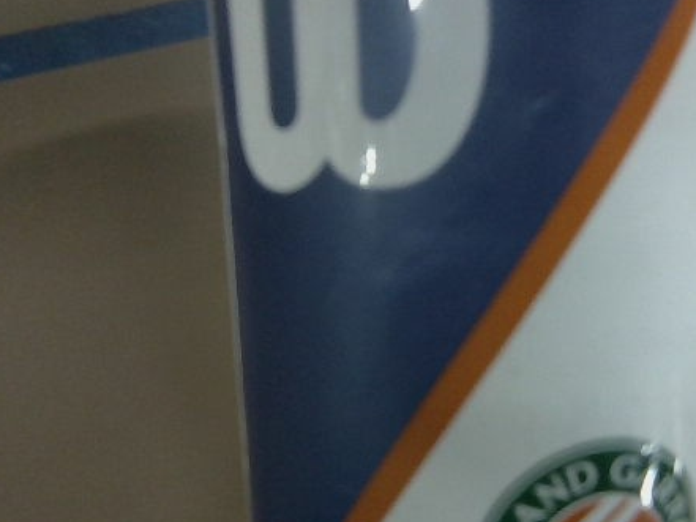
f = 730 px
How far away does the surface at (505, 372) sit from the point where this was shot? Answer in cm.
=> 8 cm
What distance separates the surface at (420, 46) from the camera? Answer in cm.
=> 8 cm
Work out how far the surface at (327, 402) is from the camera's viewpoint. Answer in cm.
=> 9 cm
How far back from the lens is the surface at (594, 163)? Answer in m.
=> 0.08 m
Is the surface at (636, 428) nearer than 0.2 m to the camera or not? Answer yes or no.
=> yes
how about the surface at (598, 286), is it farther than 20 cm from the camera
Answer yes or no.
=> no
